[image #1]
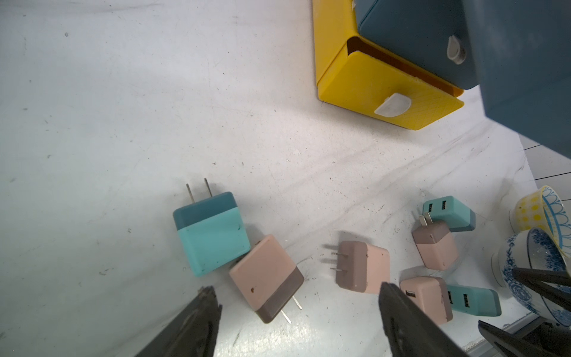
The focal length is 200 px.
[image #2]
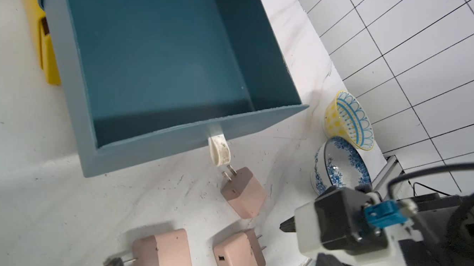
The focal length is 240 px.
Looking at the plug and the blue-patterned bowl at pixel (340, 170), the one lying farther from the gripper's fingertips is the blue-patterned bowl.
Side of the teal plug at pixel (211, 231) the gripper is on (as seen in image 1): right
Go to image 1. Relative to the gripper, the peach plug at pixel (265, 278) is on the left.
